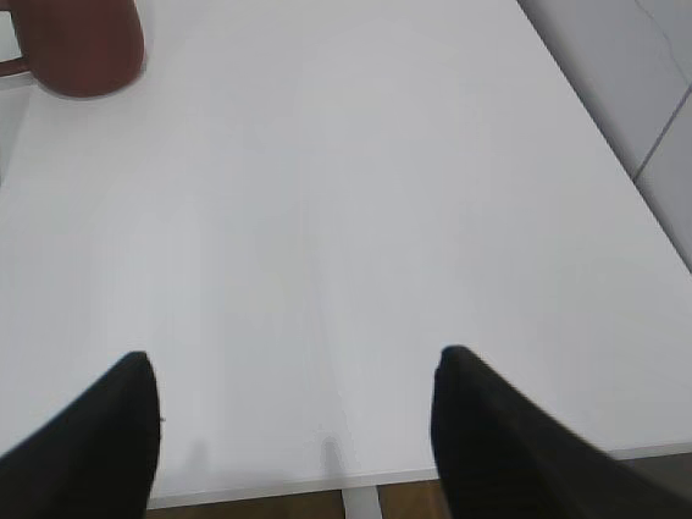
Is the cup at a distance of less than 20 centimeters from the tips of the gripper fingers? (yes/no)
No.
